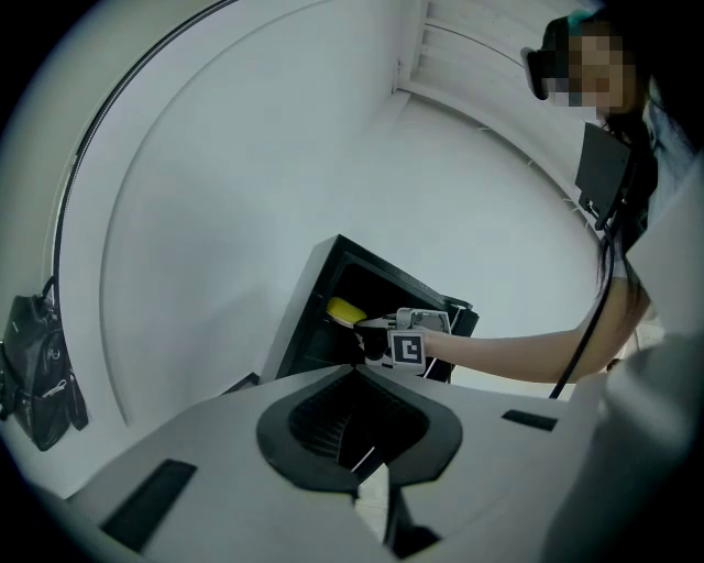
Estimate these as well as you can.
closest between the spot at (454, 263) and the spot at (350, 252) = The spot at (350, 252).
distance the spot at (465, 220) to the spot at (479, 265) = 32 centimetres.
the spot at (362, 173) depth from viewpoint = 96 centimetres.
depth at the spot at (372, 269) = 31 centimetres.
